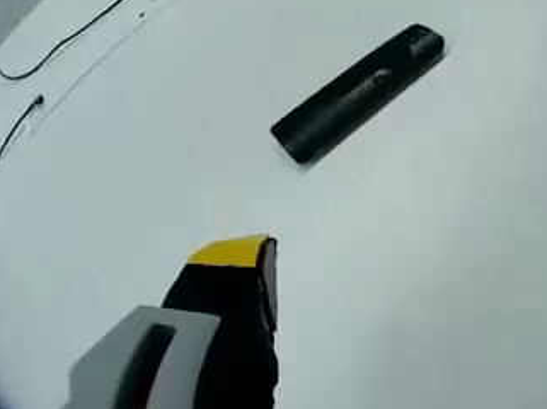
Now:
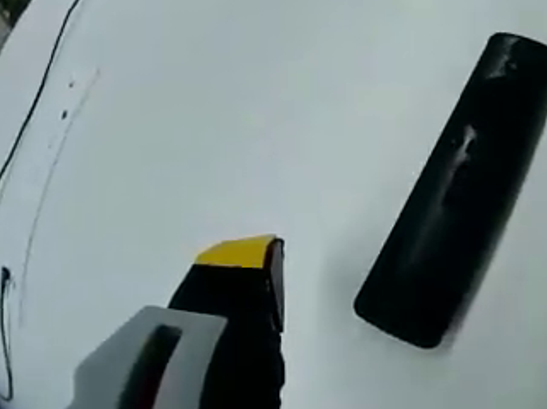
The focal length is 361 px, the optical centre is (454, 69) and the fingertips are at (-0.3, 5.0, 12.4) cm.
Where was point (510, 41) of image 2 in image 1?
[421, 31]
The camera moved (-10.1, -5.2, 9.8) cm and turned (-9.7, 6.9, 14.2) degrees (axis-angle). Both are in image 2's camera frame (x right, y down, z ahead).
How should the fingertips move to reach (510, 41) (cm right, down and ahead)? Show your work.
Match in image 1: (421, 31)
Lens distortion: small
Corrected for the turn = (421, 31) rotated by (9.7, -6.9, -14.2) degrees = (358, -18)
Disparity in x = 358 - 510 = -152 px
Pixels from centre = 358 - 454 = -96 px
Depth = (focal length · move right - pixels from centre · move ahead) / disparity = (361 · (-10.1) - (-96) · 9.8) / (-152) = (-3646.1 - (-940.8)) / (-152) = -2705.3 / (-152) = 17.8 cm
Right of the camera = (x - centre x) · depth / focal length = (510 - 454) · 17.8 / 361 = 2.8 cm
Down from the camera = (y - centre y) · depth / focal length = (41 - 69) · 17.8 / 361 = -1.4 cm
From the fingertips = (right, down, depth) - fingertips = (2.8, -1.4, 17.8) - (-0.3, 5.0, 12.4) = (3.1, -6.4, 5.4) cm
Between the fingers? no
